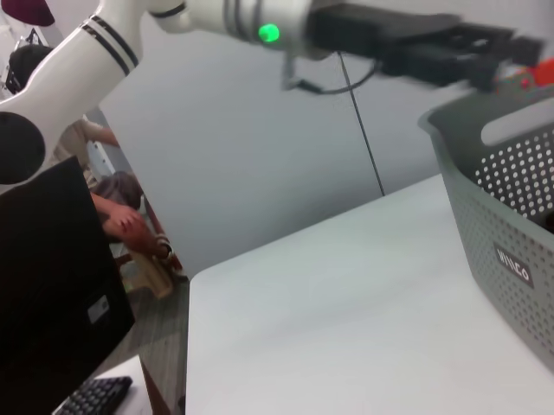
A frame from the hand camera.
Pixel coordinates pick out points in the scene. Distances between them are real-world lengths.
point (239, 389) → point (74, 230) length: 0.45 metres
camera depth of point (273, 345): 0.61 metres
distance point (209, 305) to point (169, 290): 1.66 metres
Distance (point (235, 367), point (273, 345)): 0.05 metres
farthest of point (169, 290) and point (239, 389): Point (169, 290)
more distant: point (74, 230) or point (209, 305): Point (74, 230)
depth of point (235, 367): 0.60 metres
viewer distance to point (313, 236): 0.82 metres
